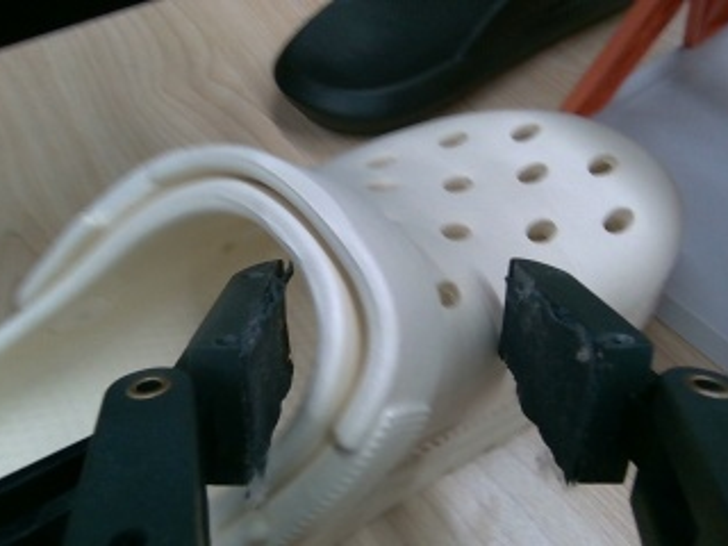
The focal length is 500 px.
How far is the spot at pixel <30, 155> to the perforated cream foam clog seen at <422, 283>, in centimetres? roughly 23.0 centimetres
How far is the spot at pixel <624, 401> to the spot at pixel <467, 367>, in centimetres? roughly 2.7 centimetres
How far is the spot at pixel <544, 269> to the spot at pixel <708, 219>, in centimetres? roughly 15.4 centimetres
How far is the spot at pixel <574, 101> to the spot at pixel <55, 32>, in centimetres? roughly 29.8 centimetres
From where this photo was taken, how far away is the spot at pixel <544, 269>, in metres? roughly 0.090 metres
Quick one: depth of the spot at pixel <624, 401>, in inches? roughly 2.7 inches
